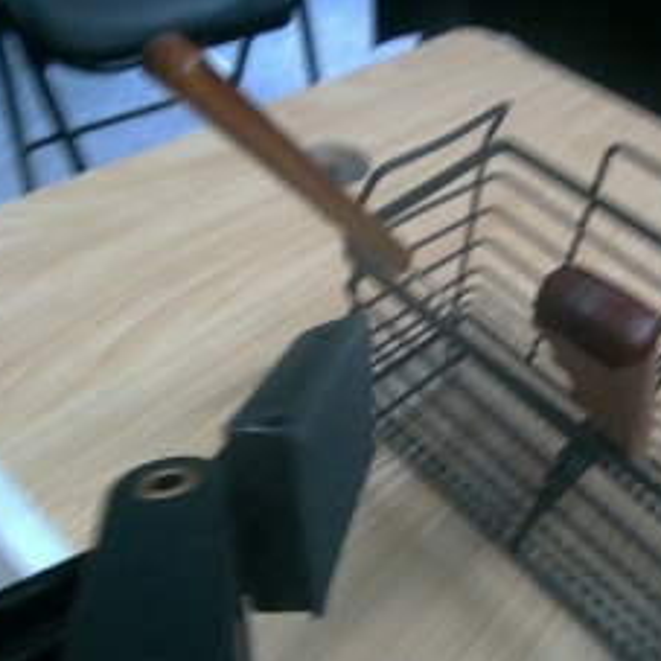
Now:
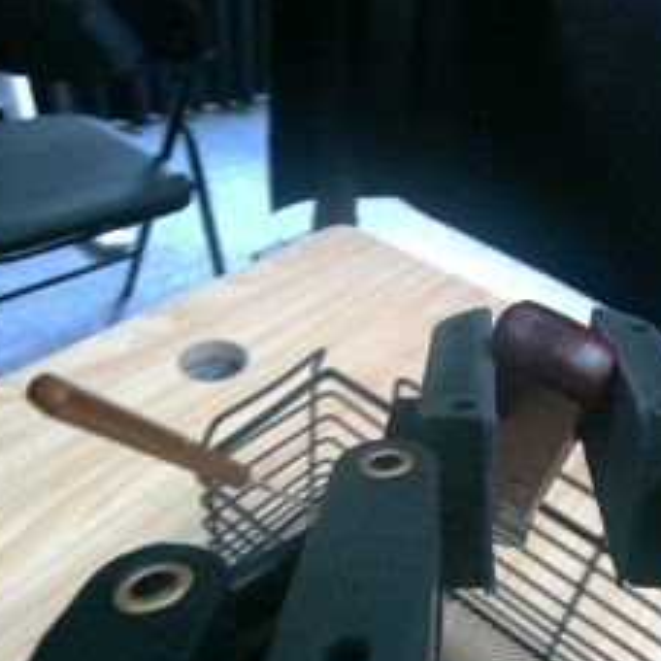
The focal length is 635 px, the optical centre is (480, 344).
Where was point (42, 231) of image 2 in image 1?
[143, 39]
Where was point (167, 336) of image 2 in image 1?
hidden
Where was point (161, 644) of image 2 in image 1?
on the gripper
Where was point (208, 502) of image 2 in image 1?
[353, 293]
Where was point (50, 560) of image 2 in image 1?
[166, 358]
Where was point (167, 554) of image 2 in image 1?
on the gripper
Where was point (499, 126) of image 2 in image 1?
out of view
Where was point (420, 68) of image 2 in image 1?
out of view
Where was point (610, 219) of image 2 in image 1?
out of view
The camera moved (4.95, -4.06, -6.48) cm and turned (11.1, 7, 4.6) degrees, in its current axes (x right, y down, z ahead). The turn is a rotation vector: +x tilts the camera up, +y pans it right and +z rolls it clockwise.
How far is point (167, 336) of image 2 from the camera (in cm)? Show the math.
Match in image 1: hidden, so can't triangulate
Depth ~ 49.8 cm
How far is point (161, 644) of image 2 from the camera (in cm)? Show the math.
Match in image 1: it moves with the camera, so can't triangulate
Depth ~ 4.9 cm
